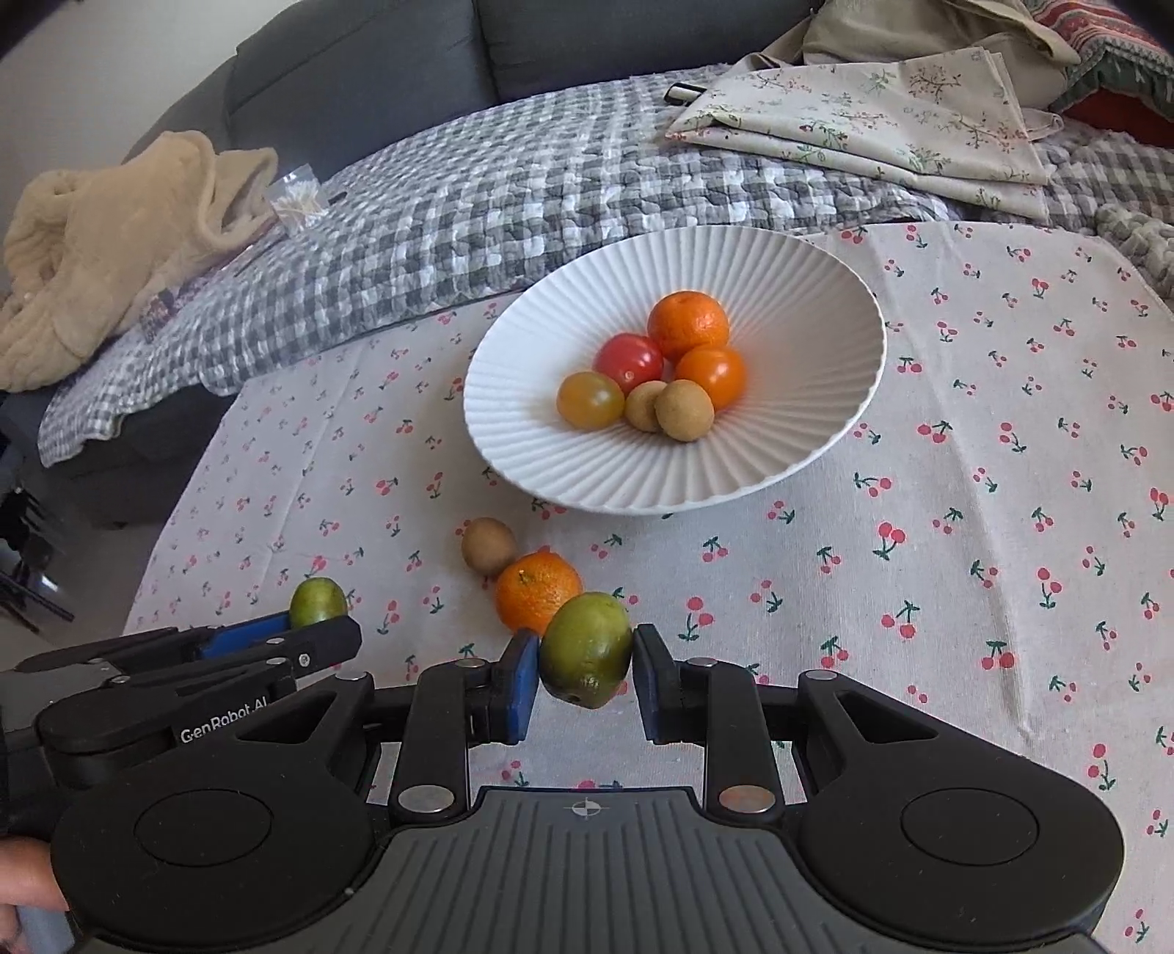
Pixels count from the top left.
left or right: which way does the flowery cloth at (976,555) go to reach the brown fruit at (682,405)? left
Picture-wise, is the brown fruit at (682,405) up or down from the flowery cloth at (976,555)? up
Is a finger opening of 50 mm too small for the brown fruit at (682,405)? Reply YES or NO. NO
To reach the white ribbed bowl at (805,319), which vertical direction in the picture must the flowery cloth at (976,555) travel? up
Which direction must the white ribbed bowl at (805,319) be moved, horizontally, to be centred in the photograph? left
